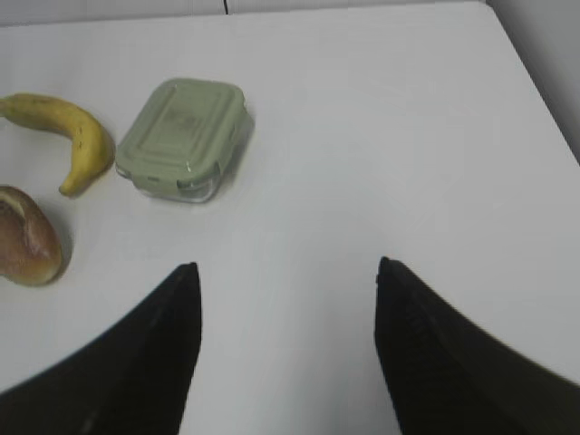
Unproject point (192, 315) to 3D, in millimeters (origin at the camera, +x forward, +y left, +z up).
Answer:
(108, 24, -28)

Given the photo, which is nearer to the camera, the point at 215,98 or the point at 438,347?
the point at 438,347

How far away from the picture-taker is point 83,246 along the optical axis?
0.415 m

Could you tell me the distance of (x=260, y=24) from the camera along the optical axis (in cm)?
62.8

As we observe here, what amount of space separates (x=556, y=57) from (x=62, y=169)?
57.3 centimetres

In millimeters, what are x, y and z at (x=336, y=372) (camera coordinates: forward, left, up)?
(338, -34, -129)

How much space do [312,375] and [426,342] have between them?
0.899 feet

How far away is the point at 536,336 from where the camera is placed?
1.143ft

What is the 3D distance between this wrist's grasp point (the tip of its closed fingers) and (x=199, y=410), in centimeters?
24.9

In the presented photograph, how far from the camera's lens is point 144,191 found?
16.60 inches

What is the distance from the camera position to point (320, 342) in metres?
0.352

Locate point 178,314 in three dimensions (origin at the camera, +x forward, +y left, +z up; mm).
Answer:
(97, 25, -25)

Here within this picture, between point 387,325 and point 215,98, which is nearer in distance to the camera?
point 387,325

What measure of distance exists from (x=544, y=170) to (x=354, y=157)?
18.7 cm

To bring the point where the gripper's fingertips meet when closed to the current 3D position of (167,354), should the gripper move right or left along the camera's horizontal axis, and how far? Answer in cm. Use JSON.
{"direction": "left", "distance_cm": 2.4}

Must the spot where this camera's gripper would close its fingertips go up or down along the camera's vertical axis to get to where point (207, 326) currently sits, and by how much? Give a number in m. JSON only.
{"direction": "down", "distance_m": 0.077}

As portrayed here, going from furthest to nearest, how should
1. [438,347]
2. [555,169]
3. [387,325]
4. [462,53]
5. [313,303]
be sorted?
[462,53] > [555,169] > [313,303] > [387,325] > [438,347]

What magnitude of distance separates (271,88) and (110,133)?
0.194 meters

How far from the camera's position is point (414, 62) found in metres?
0.561

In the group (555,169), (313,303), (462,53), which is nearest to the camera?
(313,303)

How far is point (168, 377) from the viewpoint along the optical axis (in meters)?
0.091

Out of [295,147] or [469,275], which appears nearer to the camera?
[469,275]

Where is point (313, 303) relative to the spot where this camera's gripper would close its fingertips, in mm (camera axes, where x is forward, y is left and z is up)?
(250, -19, -60)

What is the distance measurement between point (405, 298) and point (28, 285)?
0.394 m

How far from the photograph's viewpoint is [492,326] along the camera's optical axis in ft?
1.163

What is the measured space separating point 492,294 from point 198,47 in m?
0.466

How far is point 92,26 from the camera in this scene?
2.094 ft
